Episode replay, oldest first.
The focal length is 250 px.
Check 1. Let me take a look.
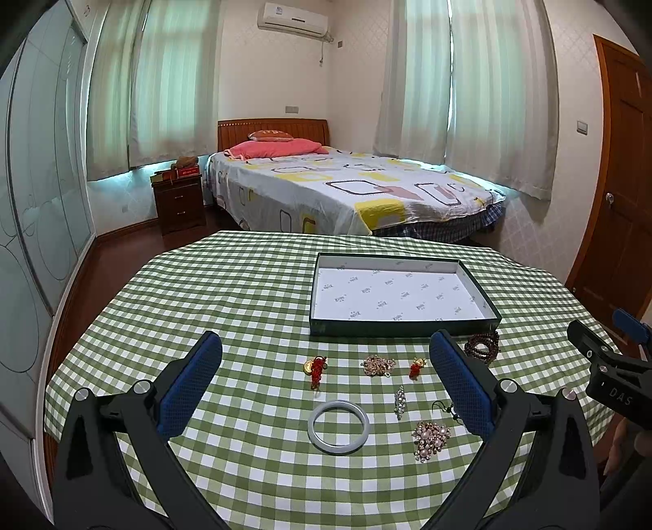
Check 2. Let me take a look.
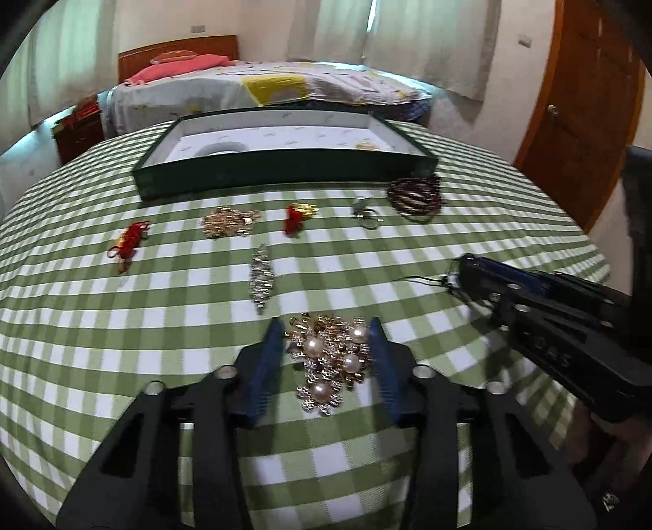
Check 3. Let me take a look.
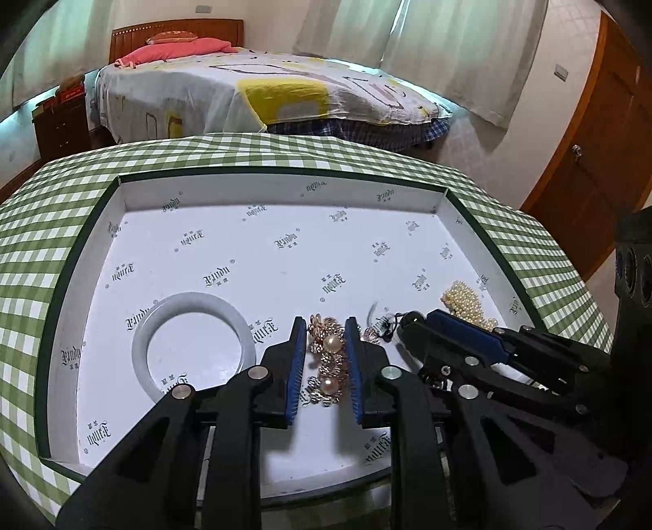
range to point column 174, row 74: 0.363 m
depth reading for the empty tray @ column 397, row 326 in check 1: 0.349 m
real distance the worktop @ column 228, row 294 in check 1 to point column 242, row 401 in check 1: 0.229 m
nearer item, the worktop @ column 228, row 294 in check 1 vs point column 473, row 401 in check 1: point column 473, row 401 in check 1
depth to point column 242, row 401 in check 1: 0.258 m
